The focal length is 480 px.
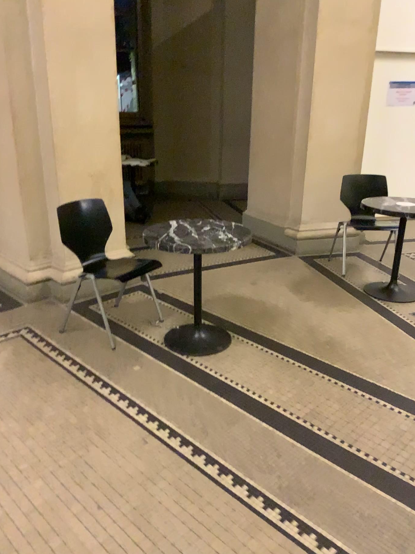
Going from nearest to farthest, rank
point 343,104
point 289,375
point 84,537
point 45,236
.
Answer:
point 84,537 → point 289,375 → point 45,236 → point 343,104

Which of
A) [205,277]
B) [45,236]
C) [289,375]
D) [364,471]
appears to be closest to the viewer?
[364,471]

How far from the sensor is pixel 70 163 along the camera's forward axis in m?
3.49

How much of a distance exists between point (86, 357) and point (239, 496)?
53.5 inches

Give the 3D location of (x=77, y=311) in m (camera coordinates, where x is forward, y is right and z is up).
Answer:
(3.45, -0.93, -0.25)

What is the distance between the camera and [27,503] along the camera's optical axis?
183 centimetres

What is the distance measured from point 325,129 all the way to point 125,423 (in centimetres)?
346

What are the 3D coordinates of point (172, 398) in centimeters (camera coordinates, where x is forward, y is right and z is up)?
(248, -18, -62)

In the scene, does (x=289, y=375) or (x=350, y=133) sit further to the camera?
(x=350, y=133)

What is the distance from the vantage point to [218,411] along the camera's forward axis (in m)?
2.37

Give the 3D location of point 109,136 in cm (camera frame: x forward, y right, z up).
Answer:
(364, -74, 106)

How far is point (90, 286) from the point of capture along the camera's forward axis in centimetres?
373

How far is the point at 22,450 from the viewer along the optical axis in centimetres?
211

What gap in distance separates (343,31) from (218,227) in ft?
8.79

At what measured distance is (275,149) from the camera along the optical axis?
4.88m

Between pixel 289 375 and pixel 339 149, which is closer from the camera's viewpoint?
pixel 289 375

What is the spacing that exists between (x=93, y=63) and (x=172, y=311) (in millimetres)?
1830

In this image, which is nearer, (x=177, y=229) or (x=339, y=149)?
(x=177, y=229)

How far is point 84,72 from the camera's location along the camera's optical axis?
336cm

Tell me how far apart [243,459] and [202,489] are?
0.24m

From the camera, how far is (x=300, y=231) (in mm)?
4885

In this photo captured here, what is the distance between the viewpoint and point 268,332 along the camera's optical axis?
10.5ft

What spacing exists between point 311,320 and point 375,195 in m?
1.75
